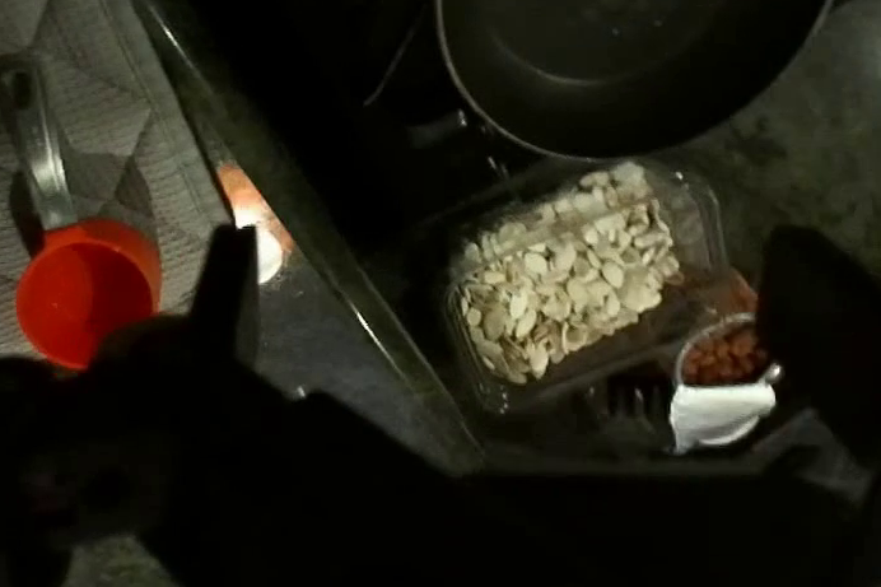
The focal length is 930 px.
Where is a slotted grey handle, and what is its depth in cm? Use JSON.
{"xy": [13, 71], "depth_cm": 34.5}
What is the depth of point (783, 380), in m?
0.688
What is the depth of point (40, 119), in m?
0.347
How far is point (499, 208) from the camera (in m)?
0.615
